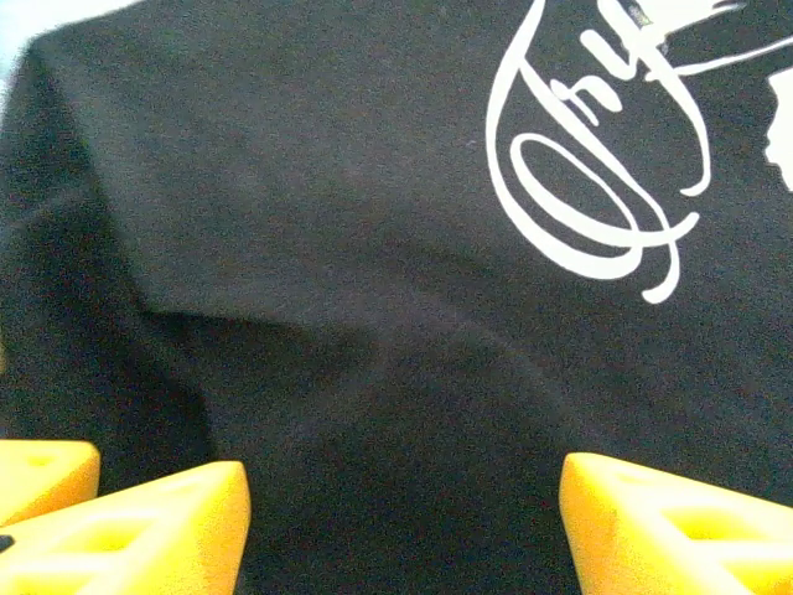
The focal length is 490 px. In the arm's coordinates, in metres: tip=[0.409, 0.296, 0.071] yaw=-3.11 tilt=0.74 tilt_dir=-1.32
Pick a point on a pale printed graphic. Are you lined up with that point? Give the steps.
Pale printed graphic: pixel (642, 27)
Going straight down, the gripper lands at: (417, 474)
Gap right in the image ≈ 0.073 m
Gap up in the image ≈ 0.133 m
Image right, in the arm's axes = (cos(yaw), sin(yaw)) = (cos(-3.11), sin(-3.11)) = (-1.000, -0.032)
Image up, in the arm's axes = (-sin(yaw), cos(yaw)) = (0.032, -1.000)
Move = gap right × image right + gap up × image up = 0.073 × (-1.000, -0.032) + 0.133 × (0.032, -1.000) = (-0.069, -0.135) m
Target = tip + move = (0.409, 0.296) + (-0.069, -0.135) = (0.340, 0.161) m
Length of the move = √((-0.069)² + (-0.135)²) = 0.152 m
Lined up (within 0.02 m)? 0.152 ≥ 0.02, so no
